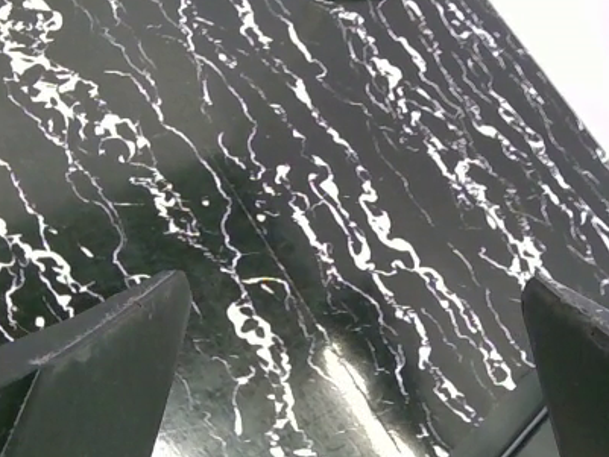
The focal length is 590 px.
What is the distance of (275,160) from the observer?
55.3cm

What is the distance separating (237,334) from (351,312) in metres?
0.104

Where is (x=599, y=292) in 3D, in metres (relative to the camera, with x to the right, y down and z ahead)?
(0.337, 0.073, 0.649)

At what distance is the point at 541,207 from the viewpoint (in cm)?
67.0

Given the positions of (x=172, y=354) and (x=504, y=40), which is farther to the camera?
(x=504, y=40)

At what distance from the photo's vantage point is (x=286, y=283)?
1.655ft

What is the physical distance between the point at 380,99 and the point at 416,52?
0.105m

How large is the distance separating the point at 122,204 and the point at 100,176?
28 millimetres

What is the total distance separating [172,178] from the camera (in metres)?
0.506

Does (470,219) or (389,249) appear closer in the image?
(389,249)

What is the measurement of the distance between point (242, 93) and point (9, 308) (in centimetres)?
27.6

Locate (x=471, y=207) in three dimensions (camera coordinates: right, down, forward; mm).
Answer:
(181, -23, 626)

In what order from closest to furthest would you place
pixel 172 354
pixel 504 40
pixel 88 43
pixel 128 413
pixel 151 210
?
pixel 128 413
pixel 172 354
pixel 151 210
pixel 88 43
pixel 504 40

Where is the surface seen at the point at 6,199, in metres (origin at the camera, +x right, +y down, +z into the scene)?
(-0.214, -0.021, 0.448)

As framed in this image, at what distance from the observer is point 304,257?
52.2 centimetres

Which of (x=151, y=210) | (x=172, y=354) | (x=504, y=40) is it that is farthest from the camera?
(x=504, y=40)

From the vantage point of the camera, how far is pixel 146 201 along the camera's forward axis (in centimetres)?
48.9

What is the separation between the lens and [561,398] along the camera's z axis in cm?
12.1

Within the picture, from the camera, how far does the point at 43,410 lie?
0.086 meters

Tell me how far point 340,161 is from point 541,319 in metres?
0.456

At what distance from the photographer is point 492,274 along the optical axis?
1.967 ft

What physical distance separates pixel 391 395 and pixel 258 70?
33.4 cm

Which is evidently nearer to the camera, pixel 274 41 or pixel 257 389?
pixel 257 389
